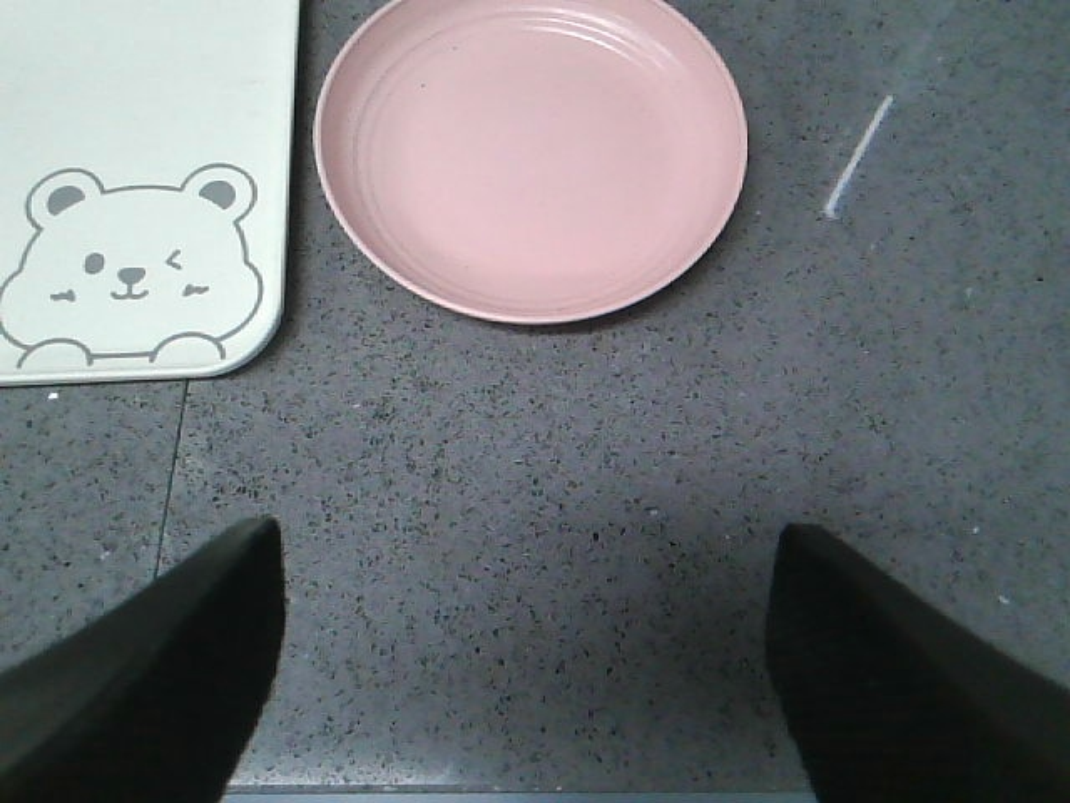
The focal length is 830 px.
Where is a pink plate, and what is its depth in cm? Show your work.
Pixel: (532, 159)
Endpoints: (318, 162), (744, 162)
Apparent size = 744 − 318 = 426 px
True size ≈ 19.4 cm
Depth = focal length × true size / apparent size = 830 × 19.4 / 426 = 37.8 cm
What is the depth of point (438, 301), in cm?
35.0
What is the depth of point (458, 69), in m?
0.417
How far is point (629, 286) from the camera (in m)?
0.366
